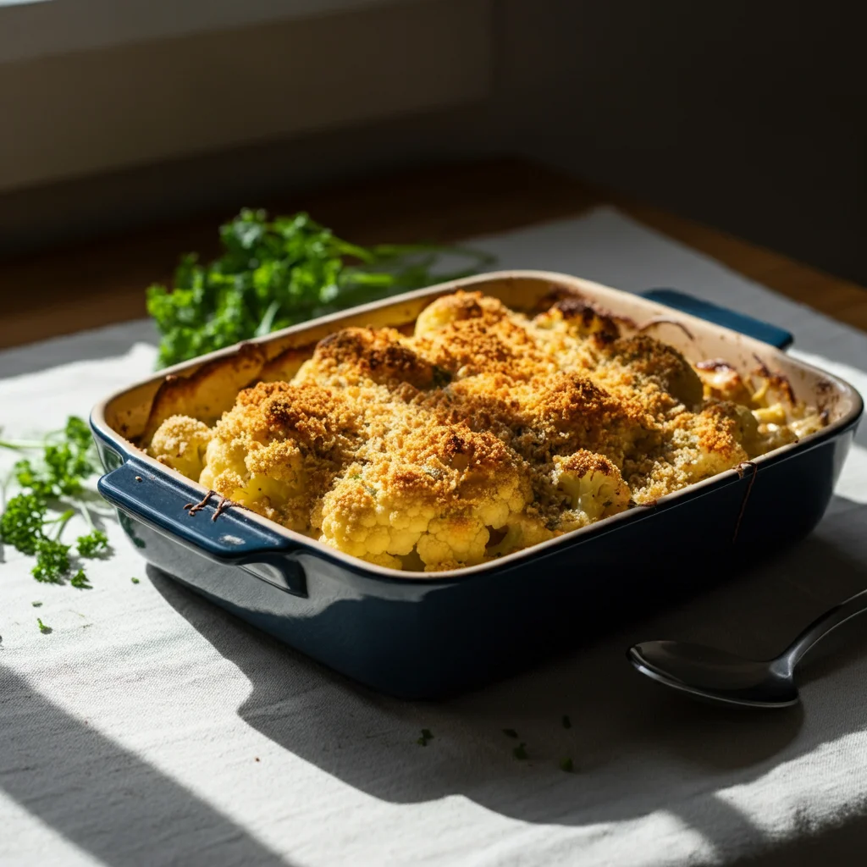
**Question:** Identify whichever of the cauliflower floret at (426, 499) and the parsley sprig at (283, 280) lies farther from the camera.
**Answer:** parsley sprig

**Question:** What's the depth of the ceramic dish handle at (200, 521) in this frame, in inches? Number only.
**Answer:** 25

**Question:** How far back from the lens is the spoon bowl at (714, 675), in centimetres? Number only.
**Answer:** 66

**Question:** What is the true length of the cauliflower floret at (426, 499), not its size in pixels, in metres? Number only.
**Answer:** 0.07

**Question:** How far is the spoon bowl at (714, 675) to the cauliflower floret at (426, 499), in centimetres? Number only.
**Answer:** 11

